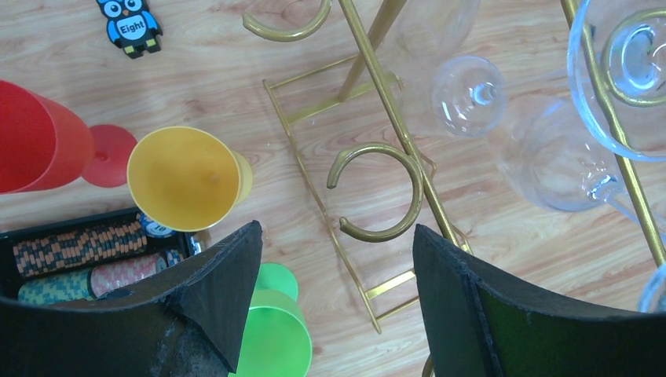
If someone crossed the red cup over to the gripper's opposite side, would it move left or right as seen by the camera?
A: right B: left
A
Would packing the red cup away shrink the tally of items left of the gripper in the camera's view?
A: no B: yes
B
